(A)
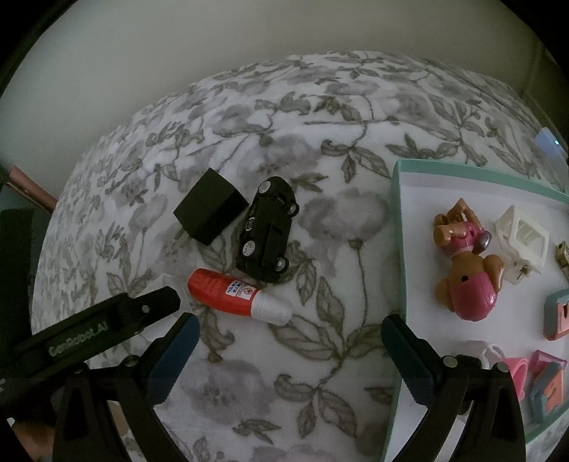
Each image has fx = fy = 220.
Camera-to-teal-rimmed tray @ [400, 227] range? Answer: About 120 mm.
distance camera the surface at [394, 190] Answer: The surface at [394, 190] sits about 142 mm away.
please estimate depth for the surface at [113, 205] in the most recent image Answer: The surface at [113, 205] in the most recent image sits about 240 mm away.
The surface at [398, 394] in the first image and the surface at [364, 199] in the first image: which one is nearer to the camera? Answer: It's the surface at [398, 394] in the first image.
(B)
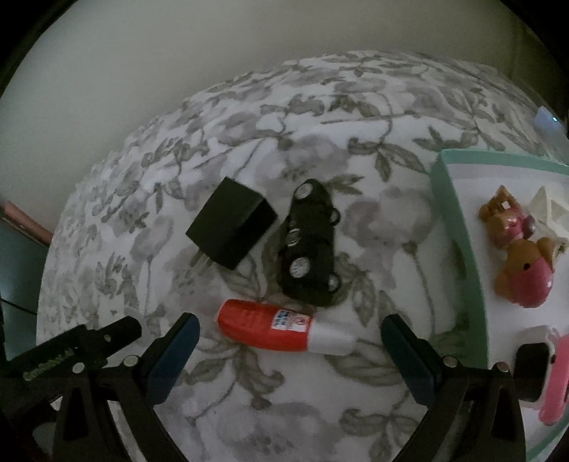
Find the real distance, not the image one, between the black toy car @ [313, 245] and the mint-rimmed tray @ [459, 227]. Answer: 86 mm or so.
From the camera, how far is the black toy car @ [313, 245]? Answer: 112 mm or so.
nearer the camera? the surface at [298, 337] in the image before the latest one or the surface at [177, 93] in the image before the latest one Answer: That would be the surface at [298, 337] in the image before the latest one.
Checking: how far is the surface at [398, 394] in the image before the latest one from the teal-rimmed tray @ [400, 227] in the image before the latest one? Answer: Around 103 mm, point to point.
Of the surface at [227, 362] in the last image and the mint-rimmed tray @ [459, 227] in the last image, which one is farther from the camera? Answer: The surface at [227, 362] in the last image is more distant.
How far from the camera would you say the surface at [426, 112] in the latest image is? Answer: About 155 mm.
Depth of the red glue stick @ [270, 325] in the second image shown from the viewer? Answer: That's 108 mm.
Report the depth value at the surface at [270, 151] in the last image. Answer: I'd estimate 172 mm.
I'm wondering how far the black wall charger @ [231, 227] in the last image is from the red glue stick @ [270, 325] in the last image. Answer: I get 63 mm.
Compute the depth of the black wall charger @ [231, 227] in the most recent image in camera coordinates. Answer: Roughly 131 mm from the viewpoint.
